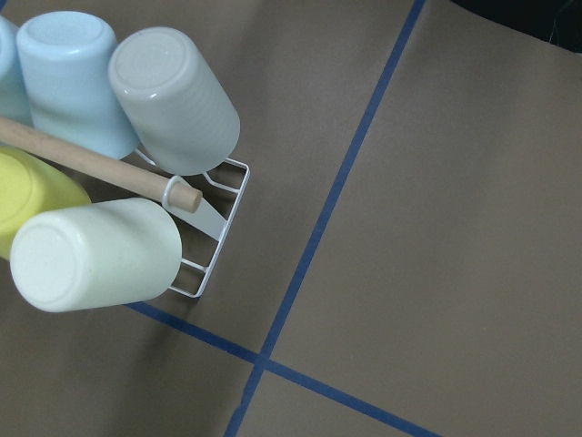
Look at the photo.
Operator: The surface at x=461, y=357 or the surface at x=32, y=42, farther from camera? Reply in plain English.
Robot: The surface at x=461, y=357 is deeper.
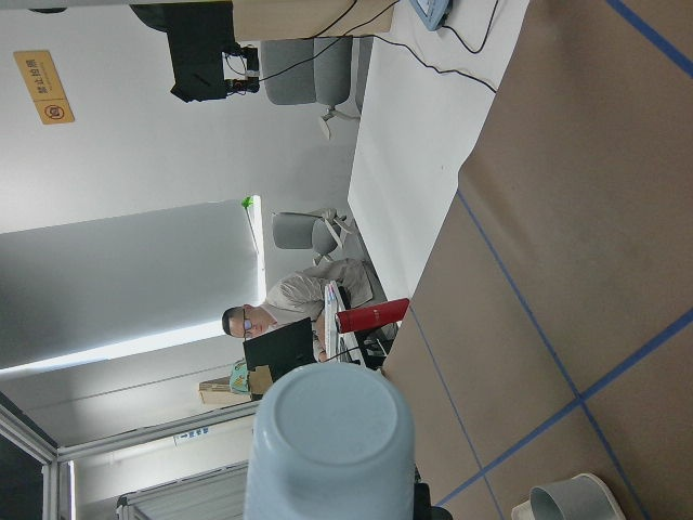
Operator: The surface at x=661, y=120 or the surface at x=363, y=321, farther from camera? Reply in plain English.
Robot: The surface at x=363, y=321 is deeper.
